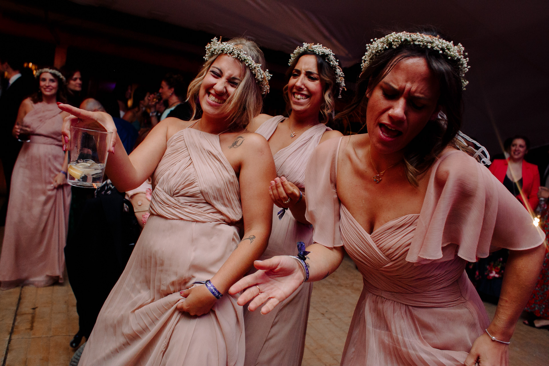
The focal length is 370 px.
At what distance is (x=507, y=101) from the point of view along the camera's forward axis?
15.6 ft

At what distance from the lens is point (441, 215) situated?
114 cm

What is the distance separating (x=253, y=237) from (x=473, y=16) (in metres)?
3.57

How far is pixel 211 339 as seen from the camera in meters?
1.43

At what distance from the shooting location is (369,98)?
1.35 meters

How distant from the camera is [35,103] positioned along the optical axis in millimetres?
3789

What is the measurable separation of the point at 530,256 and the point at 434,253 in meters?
0.31

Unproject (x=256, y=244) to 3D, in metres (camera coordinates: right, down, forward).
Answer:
(-0.08, 0.27, 1.57)

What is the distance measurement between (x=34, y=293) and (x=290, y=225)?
2.97m

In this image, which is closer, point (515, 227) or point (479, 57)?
point (515, 227)

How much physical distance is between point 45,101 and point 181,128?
282 cm

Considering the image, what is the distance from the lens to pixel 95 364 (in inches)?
60.8

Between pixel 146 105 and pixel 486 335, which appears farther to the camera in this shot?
pixel 146 105

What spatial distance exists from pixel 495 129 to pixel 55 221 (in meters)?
5.56

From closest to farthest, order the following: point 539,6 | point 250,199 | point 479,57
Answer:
point 250,199 → point 539,6 → point 479,57

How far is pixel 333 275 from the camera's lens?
504cm

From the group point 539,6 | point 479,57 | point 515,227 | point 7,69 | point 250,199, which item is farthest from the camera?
point 7,69

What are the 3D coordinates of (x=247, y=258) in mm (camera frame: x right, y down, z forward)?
(-114, 317, 1533)

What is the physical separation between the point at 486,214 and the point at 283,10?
4.05 metres

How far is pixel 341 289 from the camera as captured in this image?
4.53m

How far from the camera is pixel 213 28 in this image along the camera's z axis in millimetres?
5359

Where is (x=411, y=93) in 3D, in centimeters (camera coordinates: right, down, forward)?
(43, -28, 116)
